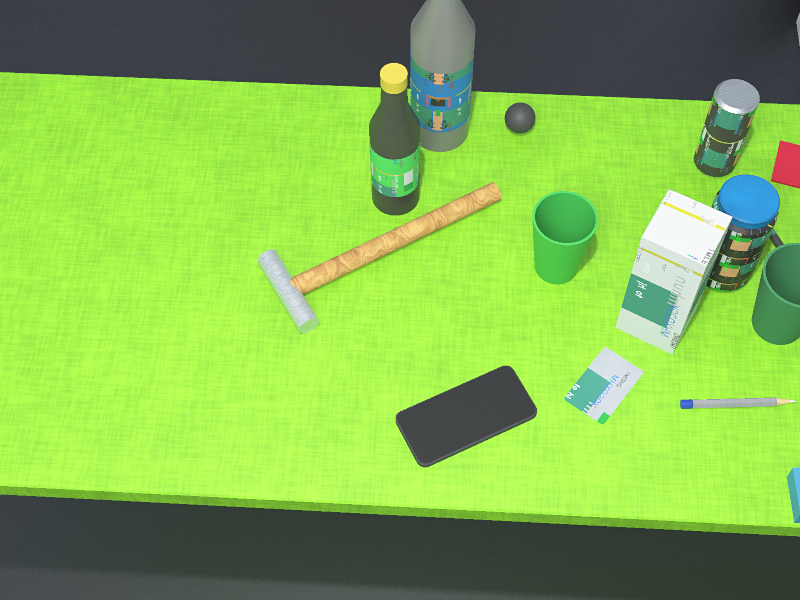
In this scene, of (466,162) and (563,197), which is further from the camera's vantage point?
(466,162)

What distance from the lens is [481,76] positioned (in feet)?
8.409

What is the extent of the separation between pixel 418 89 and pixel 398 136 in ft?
0.385

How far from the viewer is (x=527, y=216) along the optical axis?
154.7 cm

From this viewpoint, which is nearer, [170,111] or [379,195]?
[379,195]

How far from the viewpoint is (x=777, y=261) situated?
1413 millimetres

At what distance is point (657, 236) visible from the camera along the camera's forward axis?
1.298m

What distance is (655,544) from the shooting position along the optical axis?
80.73 inches

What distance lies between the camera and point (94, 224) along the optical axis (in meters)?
1.545

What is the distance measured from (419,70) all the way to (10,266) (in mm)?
549

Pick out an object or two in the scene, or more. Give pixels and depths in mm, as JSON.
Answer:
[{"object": "box", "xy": [671, 270], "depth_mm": 1318}, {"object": "hammer", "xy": [364, 254], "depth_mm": 1492}]

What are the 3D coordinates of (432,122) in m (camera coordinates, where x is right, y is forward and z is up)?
(0.040, 1.550, 0.221)

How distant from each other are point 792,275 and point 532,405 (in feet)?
1.110

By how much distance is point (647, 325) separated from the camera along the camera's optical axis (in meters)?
1.425

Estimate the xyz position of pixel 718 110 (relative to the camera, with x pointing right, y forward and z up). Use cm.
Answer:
(37.7, 147.6, 22.4)

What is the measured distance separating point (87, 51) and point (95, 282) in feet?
4.078

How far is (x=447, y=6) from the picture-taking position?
1.405m

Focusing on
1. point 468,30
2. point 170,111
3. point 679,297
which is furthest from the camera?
point 170,111
